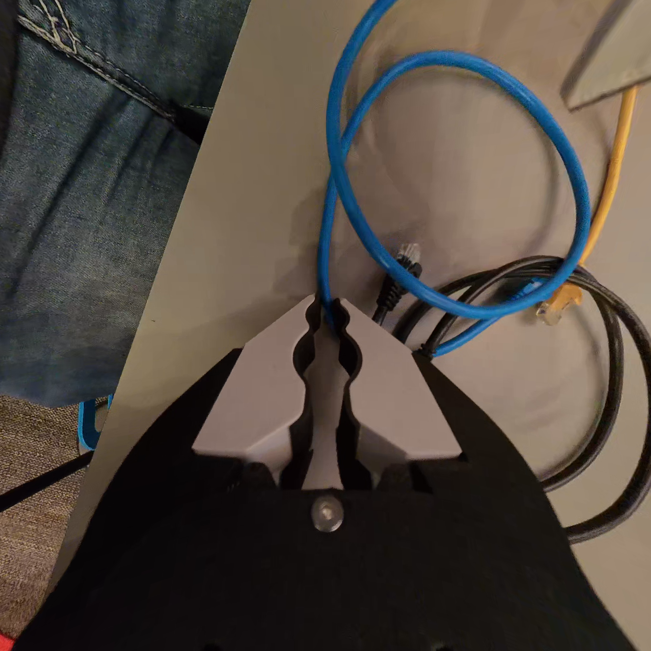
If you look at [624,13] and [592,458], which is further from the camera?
[592,458]

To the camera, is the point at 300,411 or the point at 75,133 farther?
the point at 75,133

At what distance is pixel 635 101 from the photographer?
0.565ft

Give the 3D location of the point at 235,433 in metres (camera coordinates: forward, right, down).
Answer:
(0.068, -0.022, 0.027)

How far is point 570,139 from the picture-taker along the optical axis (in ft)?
0.553

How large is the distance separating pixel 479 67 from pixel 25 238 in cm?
27.8

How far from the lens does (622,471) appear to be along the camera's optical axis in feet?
0.568

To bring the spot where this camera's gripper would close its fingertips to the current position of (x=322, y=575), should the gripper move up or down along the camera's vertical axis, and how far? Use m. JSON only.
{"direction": "down", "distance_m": 0.053}

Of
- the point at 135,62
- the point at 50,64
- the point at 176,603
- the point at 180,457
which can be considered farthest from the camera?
the point at 135,62

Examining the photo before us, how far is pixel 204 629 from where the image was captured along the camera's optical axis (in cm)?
3.8

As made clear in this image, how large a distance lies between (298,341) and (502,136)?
0.180m

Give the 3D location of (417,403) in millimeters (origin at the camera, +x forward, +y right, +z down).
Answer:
(76, 26, 22)

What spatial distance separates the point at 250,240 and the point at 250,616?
146 mm

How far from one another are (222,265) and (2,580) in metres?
1.295

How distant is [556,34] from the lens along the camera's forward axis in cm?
16.7

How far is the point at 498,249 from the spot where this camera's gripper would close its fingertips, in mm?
110

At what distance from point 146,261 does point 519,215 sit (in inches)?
9.59

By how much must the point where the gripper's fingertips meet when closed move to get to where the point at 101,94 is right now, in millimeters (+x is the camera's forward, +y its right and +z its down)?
(13, -137, -126)

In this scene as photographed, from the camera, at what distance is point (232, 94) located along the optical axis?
14.9 centimetres

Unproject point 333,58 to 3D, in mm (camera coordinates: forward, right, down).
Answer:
(154, 5, -151)

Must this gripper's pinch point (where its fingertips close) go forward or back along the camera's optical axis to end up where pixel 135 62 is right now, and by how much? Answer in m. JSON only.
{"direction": "forward", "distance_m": 0.024}

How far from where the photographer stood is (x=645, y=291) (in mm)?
174

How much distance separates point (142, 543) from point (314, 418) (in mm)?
113

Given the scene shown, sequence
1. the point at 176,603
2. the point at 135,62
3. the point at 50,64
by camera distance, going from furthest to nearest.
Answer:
the point at 135,62, the point at 50,64, the point at 176,603

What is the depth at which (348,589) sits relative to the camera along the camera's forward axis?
0.041 meters

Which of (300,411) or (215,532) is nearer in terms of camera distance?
(215,532)

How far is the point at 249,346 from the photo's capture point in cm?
9.6
